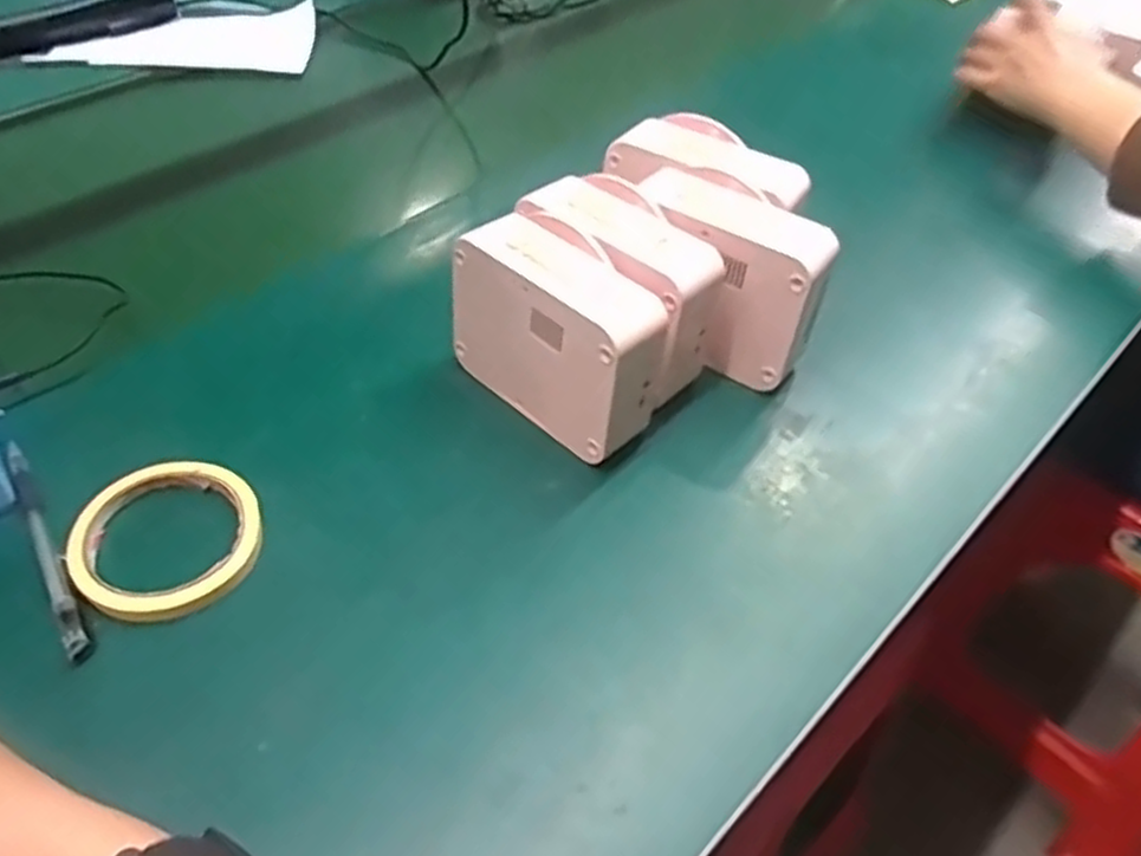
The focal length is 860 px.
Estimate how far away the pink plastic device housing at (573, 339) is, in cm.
48.8
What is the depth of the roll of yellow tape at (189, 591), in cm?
43.8
